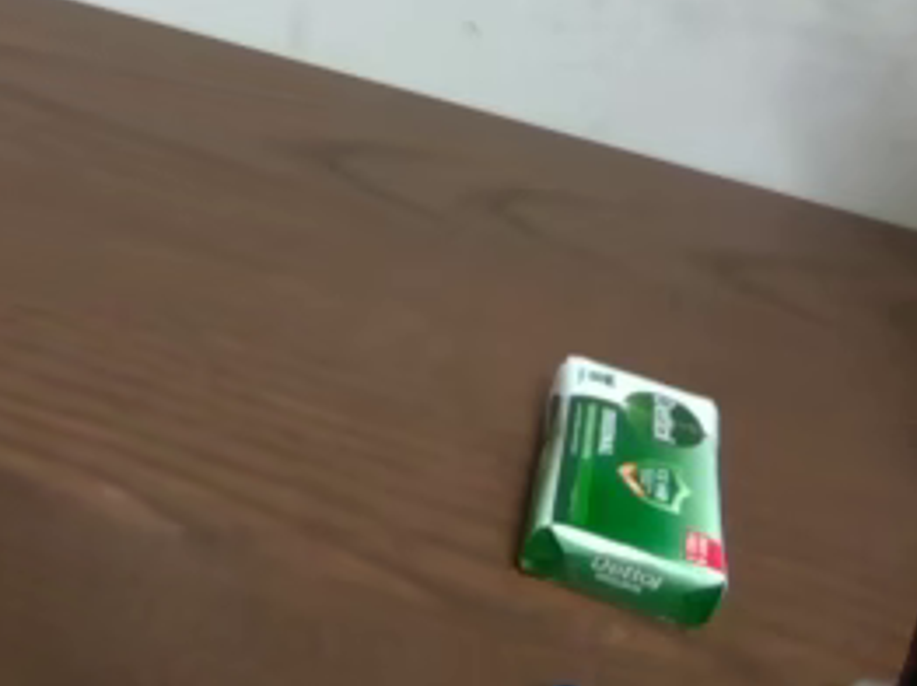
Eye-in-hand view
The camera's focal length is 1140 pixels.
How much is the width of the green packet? 5.6cm.
